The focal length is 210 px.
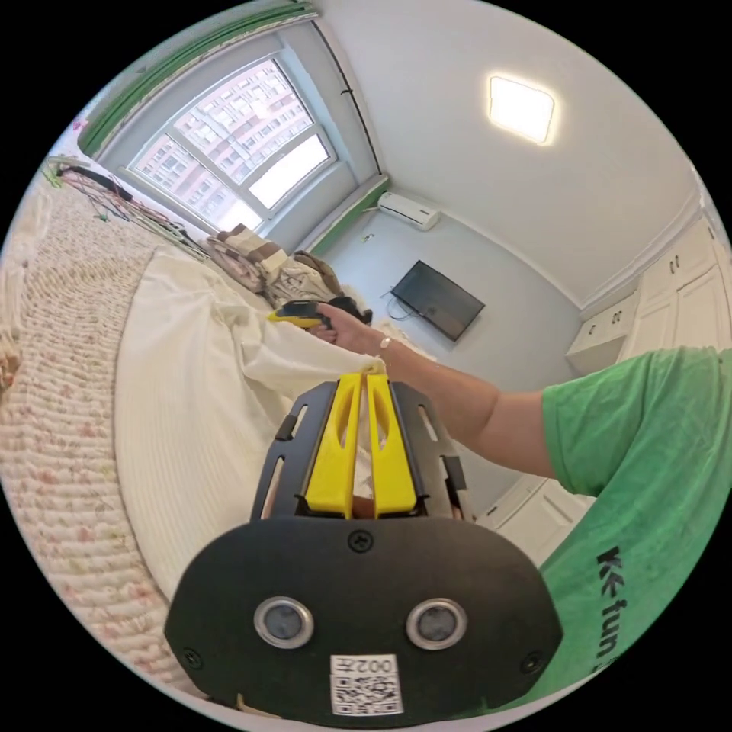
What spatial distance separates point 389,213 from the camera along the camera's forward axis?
289.4 centimetres

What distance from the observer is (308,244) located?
2.748 m

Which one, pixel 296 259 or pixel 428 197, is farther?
pixel 428 197

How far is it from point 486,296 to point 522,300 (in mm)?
513

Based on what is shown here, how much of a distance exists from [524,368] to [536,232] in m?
1.761

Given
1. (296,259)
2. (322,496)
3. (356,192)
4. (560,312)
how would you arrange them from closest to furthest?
1. (322,496)
2. (296,259)
3. (560,312)
4. (356,192)

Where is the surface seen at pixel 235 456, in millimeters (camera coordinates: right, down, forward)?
(-140, 86, 191)

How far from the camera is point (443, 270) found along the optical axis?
262.6 cm

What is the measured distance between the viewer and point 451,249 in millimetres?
2622

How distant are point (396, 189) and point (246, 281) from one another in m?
3.397

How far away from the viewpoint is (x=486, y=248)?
2505 millimetres

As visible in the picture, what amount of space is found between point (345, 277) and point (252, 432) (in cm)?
312.4

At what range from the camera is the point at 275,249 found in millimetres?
1032

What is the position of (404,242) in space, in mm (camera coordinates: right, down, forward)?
(503, -1915, 2809)

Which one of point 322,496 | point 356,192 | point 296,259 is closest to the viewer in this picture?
point 322,496

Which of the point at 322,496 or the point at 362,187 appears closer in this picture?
the point at 322,496

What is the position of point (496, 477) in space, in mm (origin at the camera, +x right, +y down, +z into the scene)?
(1648, 1350, 2344)

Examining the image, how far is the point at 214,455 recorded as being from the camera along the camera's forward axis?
170mm

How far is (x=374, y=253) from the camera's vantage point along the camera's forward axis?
2.912 m

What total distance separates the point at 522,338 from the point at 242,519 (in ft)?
9.906

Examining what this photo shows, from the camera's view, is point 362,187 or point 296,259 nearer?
point 296,259

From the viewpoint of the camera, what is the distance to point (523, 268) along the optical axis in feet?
7.729

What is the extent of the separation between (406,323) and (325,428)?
2.739m
